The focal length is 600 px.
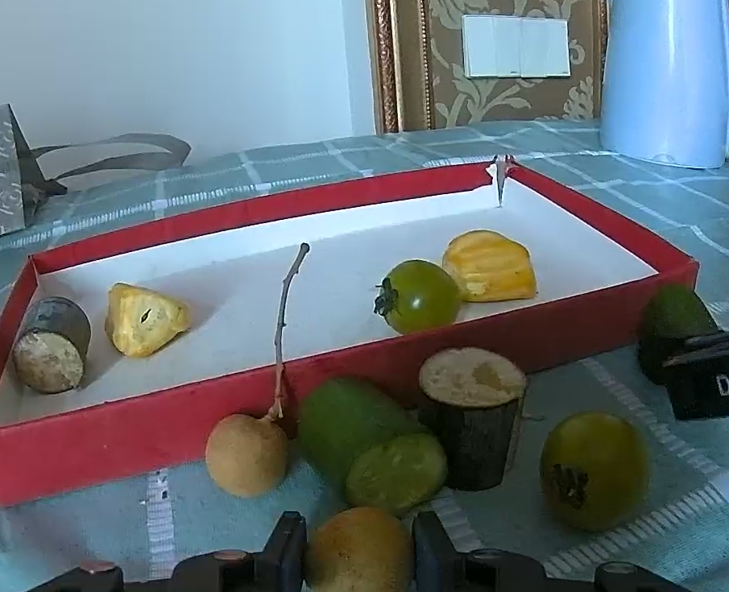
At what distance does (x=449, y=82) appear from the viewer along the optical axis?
790mm

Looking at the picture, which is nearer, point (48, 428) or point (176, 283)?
point (48, 428)

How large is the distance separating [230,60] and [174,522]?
729 millimetres

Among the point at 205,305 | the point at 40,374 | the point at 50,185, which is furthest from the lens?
the point at 50,185

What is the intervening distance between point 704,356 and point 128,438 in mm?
188

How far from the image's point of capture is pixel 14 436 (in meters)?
0.17

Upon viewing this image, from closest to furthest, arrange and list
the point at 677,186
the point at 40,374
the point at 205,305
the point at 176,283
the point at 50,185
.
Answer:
the point at 40,374 < the point at 205,305 < the point at 176,283 < the point at 677,186 < the point at 50,185

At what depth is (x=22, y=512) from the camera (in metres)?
0.18

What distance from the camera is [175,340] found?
27.9 centimetres

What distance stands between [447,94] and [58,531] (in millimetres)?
748

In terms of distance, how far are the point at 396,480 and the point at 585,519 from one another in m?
0.06

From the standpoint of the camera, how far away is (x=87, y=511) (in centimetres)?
18.2

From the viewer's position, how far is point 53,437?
7.00 inches

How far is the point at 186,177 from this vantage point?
1.935ft

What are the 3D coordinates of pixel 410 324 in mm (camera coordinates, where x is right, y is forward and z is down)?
(19, 255, 12)

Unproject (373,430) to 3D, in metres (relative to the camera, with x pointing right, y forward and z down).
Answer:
(0.003, 0.171, 0.039)

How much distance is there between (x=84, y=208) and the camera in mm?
531

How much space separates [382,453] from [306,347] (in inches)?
4.22

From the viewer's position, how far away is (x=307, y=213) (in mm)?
380

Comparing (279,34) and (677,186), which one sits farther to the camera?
(279,34)

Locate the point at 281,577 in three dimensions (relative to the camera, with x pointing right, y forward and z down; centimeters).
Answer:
(-1.5, 10.2, 5.1)

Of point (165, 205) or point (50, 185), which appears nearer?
point (165, 205)

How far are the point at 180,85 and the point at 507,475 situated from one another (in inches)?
28.93
